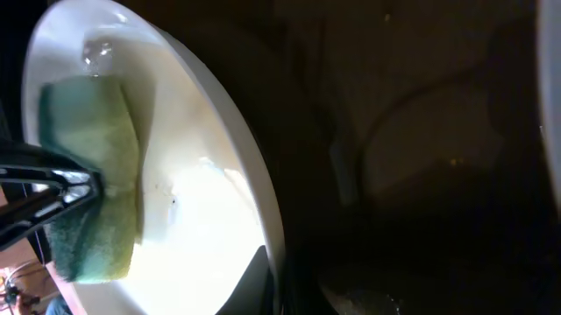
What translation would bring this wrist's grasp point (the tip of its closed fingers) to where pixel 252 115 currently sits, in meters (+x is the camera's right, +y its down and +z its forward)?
(-0.009, -0.050, 0.012)

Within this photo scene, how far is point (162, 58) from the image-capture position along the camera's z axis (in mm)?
120

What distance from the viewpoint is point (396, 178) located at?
0.237 ft

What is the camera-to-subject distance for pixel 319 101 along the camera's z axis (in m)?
0.082

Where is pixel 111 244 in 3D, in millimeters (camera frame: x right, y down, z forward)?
(-85, 45, 145)

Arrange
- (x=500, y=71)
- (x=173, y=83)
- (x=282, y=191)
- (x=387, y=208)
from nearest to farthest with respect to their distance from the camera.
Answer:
(x=500, y=71), (x=387, y=208), (x=282, y=191), (x=173, y=83)

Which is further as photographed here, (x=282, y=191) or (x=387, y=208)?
(x=282, y=191)

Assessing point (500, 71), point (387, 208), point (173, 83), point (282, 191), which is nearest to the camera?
point (500, 71)

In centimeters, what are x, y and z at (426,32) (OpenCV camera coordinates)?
(3.4, -2.8, 6.4)

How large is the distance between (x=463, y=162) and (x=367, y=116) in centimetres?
2.4

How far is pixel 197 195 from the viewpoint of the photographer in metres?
0.128

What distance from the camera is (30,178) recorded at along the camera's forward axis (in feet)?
0.389

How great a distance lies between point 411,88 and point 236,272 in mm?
100

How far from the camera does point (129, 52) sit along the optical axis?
13.2 centimetres

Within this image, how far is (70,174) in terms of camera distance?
0.421 feet

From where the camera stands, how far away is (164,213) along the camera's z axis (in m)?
0.146

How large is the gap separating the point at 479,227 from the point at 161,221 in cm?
13.8

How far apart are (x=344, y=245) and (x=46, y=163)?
12.7 centimetres

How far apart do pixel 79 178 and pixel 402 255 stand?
138mm

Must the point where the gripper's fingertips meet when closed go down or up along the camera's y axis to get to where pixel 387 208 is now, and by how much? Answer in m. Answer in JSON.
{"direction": "up", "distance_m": 0.021}

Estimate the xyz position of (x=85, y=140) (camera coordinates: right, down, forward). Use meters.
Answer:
(-0.089, -0.007, 0.131)

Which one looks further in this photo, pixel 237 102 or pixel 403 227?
pixel 237 102

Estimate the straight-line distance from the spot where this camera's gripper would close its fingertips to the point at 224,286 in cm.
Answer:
4.8

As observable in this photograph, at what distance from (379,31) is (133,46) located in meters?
0.110

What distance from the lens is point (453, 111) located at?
0.201 feet

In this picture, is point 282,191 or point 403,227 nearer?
point 403,227

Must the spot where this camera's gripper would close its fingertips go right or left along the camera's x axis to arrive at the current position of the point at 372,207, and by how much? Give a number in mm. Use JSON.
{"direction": "right", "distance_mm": 26}
